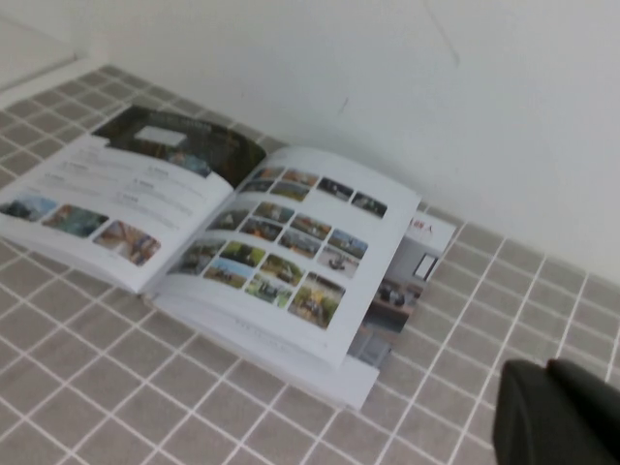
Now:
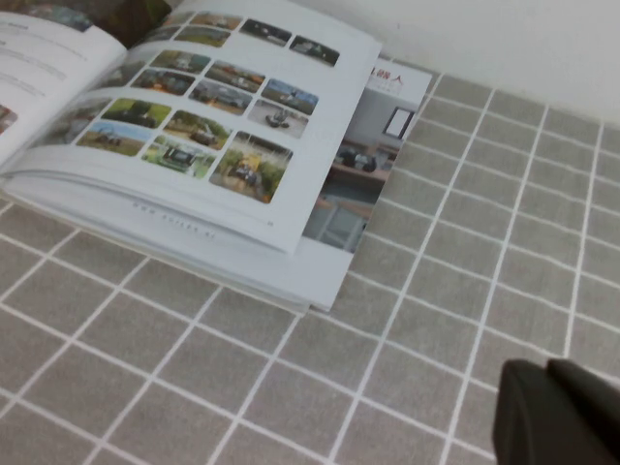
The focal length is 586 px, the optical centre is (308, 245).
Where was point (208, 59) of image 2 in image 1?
[293, 212]
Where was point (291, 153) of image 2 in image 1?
[344, 290]
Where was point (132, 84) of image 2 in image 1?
[240, 229]
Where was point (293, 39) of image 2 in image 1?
[354, 195]
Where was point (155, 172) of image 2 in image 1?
[252, 302]
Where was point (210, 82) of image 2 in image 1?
[293, 231]
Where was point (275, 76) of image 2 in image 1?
[339, 226]
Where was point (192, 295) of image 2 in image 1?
[268, 388]
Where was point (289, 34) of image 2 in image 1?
[351, 190]
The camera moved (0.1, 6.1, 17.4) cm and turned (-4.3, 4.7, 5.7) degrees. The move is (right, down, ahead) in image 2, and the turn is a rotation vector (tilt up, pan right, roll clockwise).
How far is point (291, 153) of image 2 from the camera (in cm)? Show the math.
In image 1: (344, 290)
Lens distortion: small
Without the rotation = (344, 290) rotated by (4.3, -4.7, -5.7) degrees = (298, 245)
Shift in y = 245 − 153 = 92 px
Pixels from centre = 245 − 245 = 0 px
Depth = (focal length × move down − pixels from centre × move ahead) / shift = (586 × 6.1 − 0 × 17.4) / 92 = (3574.6 − 0) / 92 = 3574.6 / 92 = 38.9 cm
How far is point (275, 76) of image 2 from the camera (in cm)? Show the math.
In image 1: (339, 226)
Lens distortion: small
Without the rotation = (339, 226) rotated by (4.3, -4.7, -5.7) degrees = (287, 181)
Shift in y = 181 − 76 = 105 px
Pixels from centre = 181 − 245 = -64 px
Depth = (focal length × move down − pixels from centre × move ahead) / shift = (586 × 6.1 − (-64) × 17.4) / 105 = (3574.6 − (-1113.6)) / 105 = 4688.2 / 105 = 44.6 cm
